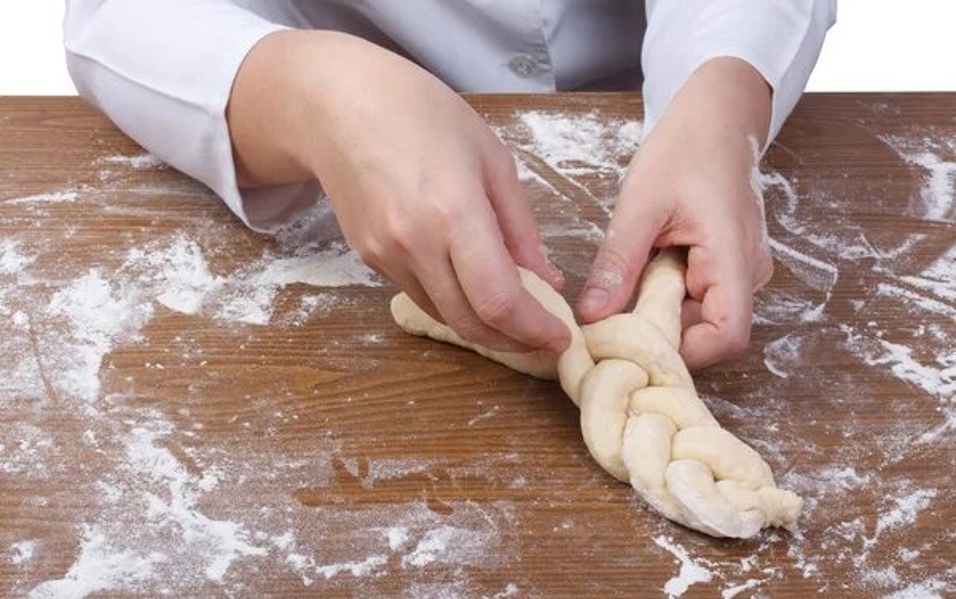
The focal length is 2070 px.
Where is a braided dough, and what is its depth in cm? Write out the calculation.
Position in the image: (644, 407)
Edges: (399, 295), (794, 528)
Span in pixels = √((794 - 399)² + (528 - 295)²) = 459 px
True span ≈ 23.0 cm
Depth = focal length · true span / span in pixels = 2070 · 23.0 / 459 = 103.7 cm
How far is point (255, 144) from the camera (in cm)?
115.8
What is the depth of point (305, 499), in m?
1.007
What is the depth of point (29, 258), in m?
1.181
